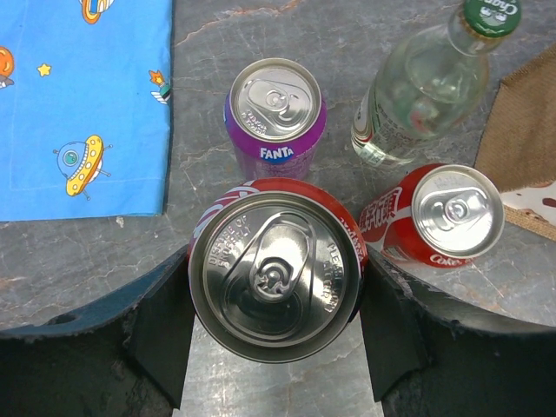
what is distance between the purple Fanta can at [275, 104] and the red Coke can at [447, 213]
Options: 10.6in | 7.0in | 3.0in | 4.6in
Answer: 4.6in
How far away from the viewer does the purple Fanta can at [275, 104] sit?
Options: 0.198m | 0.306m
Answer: 0.198m
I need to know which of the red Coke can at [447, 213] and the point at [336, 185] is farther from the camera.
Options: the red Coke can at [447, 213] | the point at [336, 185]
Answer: the point at [336, 185]
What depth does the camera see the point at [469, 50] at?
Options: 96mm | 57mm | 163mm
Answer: 163mm
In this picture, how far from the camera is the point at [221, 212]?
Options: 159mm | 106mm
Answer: 106mm
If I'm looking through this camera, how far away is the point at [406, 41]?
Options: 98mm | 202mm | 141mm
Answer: 202mm
